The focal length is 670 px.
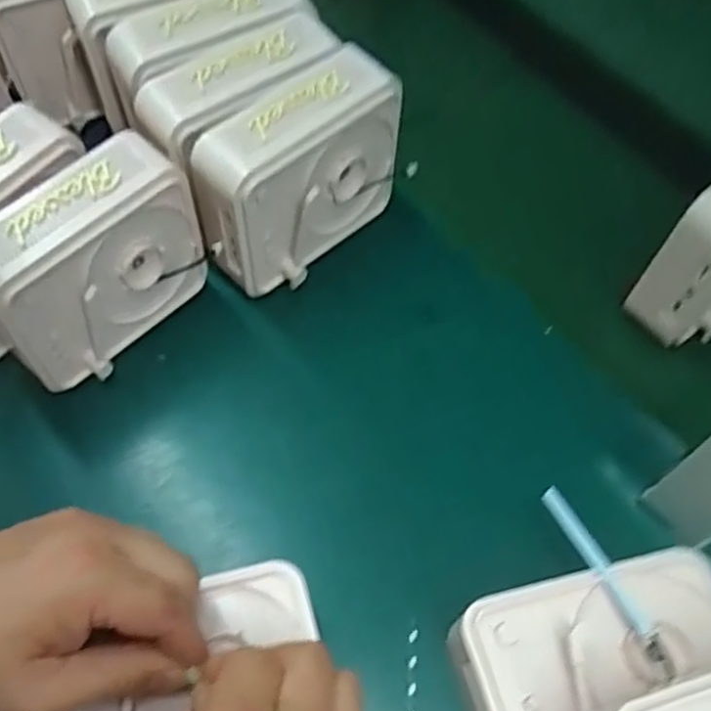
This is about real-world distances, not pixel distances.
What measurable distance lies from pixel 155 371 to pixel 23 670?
233mm

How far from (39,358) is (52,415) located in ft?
0.185

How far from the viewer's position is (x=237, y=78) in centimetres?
41.6

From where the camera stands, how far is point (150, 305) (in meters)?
0.417

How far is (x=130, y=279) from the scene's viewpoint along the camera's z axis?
0.392m

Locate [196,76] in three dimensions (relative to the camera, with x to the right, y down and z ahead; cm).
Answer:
(-9.2, -14.5, 41.3)

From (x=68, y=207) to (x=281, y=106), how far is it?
126 mm

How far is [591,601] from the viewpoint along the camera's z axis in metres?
0.301

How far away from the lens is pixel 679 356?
0.454m

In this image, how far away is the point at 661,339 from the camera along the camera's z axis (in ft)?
1.483

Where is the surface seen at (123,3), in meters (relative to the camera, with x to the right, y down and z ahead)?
(-0.142, -0.199, 0.450)

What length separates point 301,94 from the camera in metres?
0.403

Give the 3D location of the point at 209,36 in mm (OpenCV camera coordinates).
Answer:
(-88, -175, 438)

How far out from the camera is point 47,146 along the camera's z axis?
384mm

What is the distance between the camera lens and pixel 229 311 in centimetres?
44.5
